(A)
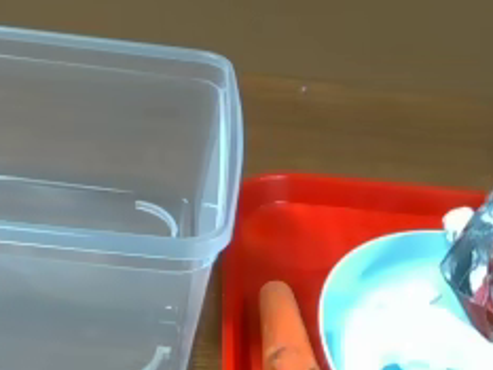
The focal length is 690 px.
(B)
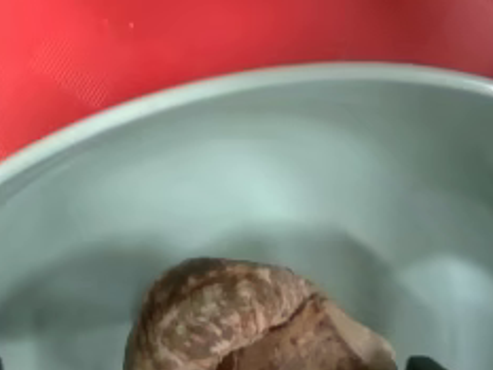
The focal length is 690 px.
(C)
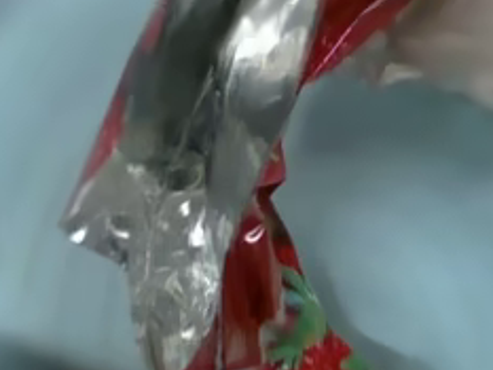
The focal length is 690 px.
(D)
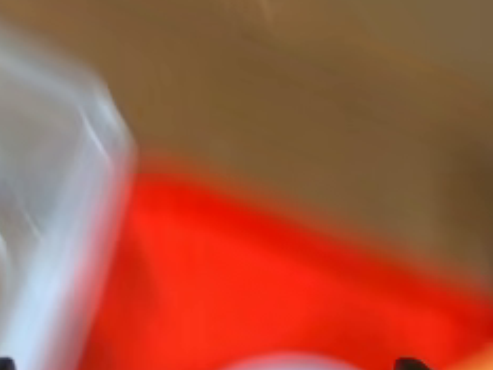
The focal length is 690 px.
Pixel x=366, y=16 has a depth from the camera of 51.8 cm.
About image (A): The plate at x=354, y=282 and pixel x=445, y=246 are 6.5 cm apart.
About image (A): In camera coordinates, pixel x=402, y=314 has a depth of 34.5 cm.
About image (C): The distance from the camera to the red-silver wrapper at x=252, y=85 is 7.7 cm.
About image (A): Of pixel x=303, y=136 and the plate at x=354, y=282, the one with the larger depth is pixel x=303, y=136.
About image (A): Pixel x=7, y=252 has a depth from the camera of 23.9 cm.
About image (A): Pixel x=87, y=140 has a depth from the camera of 40.5 cm.
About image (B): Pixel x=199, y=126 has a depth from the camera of 10.5 cm.
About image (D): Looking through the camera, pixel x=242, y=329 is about 35.7 cm away.
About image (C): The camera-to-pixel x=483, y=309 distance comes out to 11.7 cm.
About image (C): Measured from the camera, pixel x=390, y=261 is 11.8 cm away.
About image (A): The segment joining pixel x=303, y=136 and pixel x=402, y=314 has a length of 22.0 cm.
